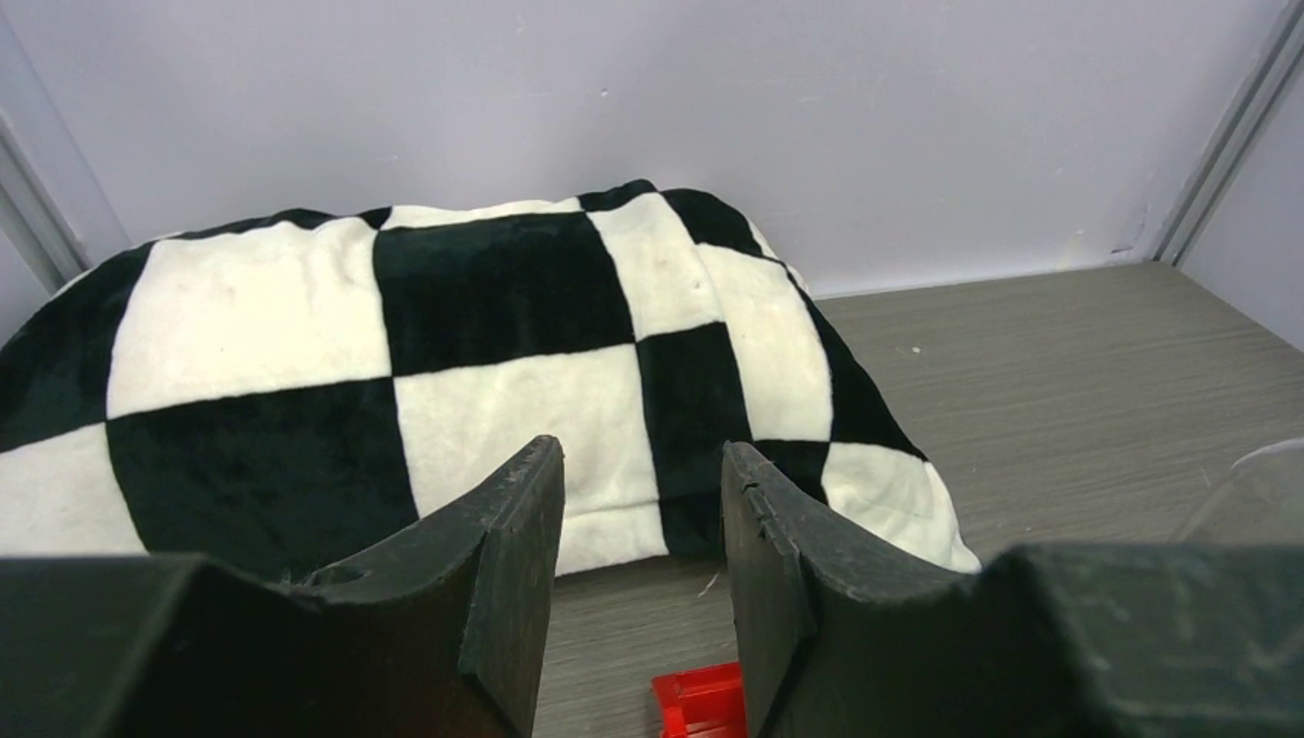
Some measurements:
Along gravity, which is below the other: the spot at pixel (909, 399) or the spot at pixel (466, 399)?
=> Of the spot at pixel (909, 399) and the spot at pixel (466, 399), the spot at pixel (909, 399) is lower.
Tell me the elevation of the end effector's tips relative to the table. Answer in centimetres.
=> To bring its tips level with the table, the hand must descend 31.4 cm.
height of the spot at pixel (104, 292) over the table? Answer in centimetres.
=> Measured up from the table, the spot at pixel (104, 292) is at 20.1 cm.
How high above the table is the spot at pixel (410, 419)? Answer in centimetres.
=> Relative to the table, the height of the spot at pixel (410, 419) is 15.7 cm.
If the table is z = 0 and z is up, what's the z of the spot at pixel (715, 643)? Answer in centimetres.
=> Relative to the table, the height of the spot at pixel (715, 643) is 0.0 cm.
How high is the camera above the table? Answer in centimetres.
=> The lens's height over the table is 42.5 cm.
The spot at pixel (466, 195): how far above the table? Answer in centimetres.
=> Relative to the table, the height of the spot at pixel (466, 195) is 14.4 cm.
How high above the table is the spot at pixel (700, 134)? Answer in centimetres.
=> Measured up from the table, the spot at pixel (700, 134) is at 18.6 cm.
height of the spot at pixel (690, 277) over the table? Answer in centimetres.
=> Measured up from the table, the spot at pixel (690, 277) is at 19.1 cm.
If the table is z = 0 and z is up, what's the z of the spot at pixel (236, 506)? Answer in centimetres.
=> Relative to the table, the height of the spot at pixel (236, 506) is 12.7 cm.
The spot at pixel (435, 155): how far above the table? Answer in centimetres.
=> Relative to the table, the height of the spot at pixel (435, 155) is 18.6 cm.
